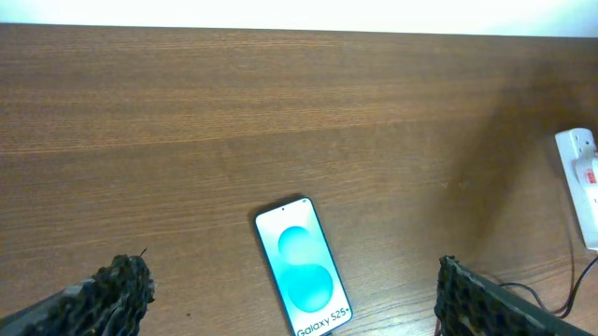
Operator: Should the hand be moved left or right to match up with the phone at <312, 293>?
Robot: right
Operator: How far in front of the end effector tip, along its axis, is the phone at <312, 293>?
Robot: ~183 mm
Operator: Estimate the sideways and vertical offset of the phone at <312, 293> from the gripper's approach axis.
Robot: 16 mm right; 215 mm down
